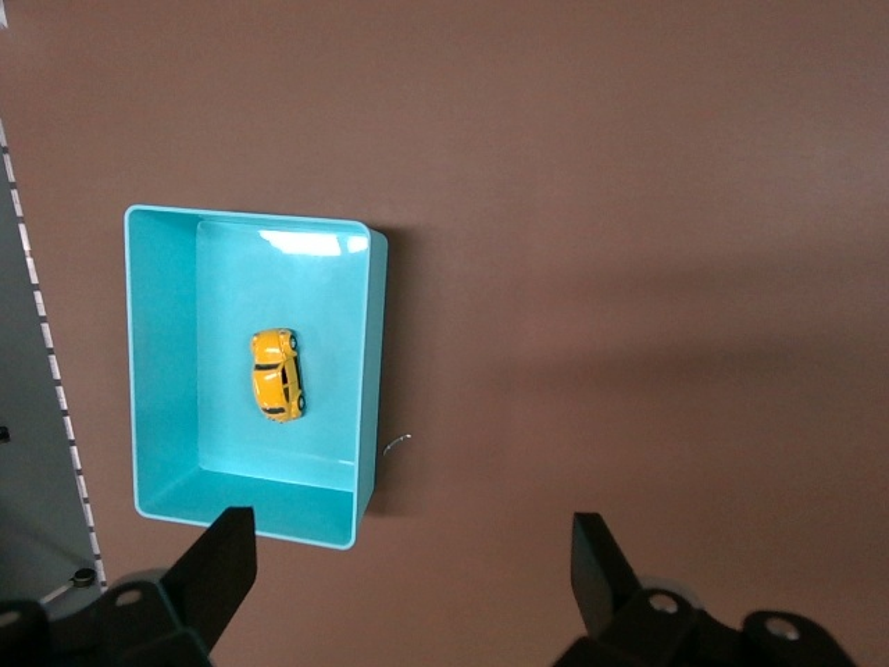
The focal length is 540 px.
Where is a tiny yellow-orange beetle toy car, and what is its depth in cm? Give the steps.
Location: (275, 373)
Endpoints: (270, 329), (281, 422)
Size in pixels = √((281 − 270)² + (422 − 329)²) = 94 px
Physical size ≈ 10.4 cm
Distance = focal length × physical size ÷ size in pixels = 540 × 10.4 ÷ 94 = 59.7 cm
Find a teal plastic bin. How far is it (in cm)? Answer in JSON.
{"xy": [364, 361], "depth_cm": 52.1}
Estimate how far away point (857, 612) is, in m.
0.573
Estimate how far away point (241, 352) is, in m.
0.627
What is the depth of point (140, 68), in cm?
59.1
